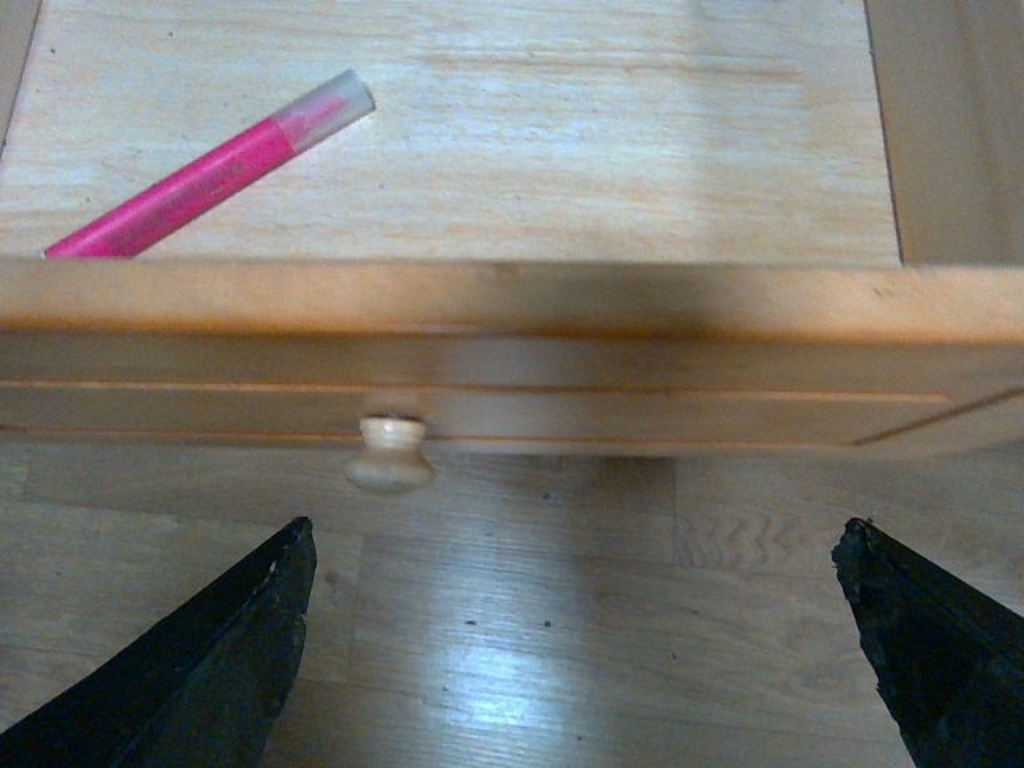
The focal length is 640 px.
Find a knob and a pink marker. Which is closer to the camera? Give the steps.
Knob: at (389, 468), depth: about 16.9 cm
Pink marker: at (122, 232), depth: about 22.2 cm
Comparison: 16.9 < 22.2
Answer: knob
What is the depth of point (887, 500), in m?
0.486
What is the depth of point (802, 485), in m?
0.490
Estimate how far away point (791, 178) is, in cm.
23.1
